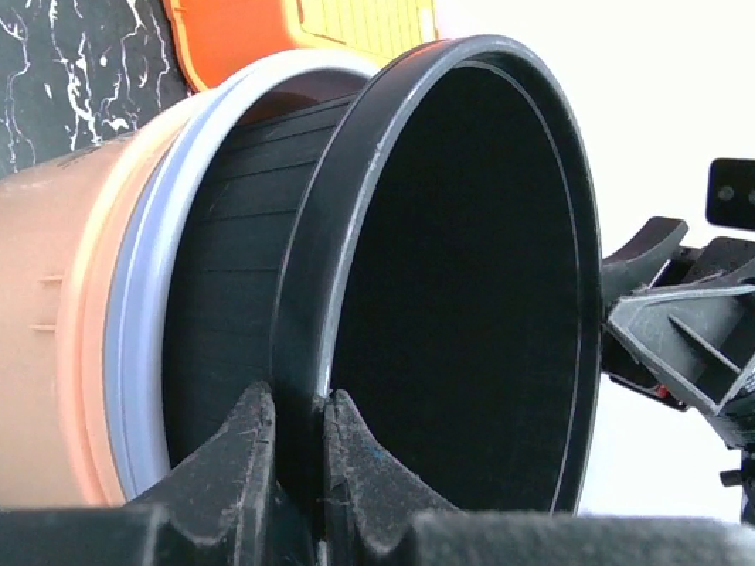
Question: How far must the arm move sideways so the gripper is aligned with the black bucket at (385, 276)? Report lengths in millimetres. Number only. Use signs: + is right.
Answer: 39

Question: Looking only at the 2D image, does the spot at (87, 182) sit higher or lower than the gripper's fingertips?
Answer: higher

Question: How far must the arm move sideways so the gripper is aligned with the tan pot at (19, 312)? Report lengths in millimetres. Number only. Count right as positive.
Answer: -98

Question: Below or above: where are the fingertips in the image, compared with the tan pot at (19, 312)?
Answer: below

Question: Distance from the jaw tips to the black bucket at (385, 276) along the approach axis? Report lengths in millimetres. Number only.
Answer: 128

